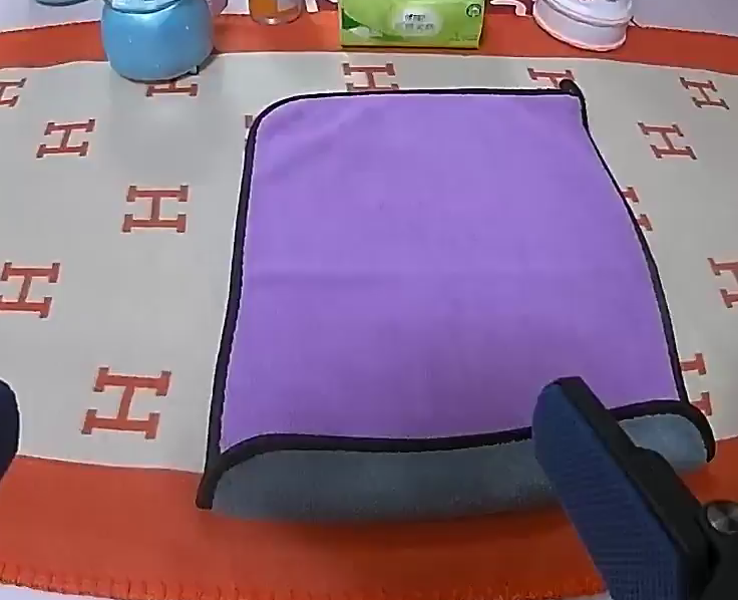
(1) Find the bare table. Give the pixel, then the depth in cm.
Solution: I'd need a view that shows the bare table, and this one doesn't.
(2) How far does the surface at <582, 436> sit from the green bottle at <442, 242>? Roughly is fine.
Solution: There isn't a green bottle in this view.
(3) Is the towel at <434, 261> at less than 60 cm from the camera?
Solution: yes
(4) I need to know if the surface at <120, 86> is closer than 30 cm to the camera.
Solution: no
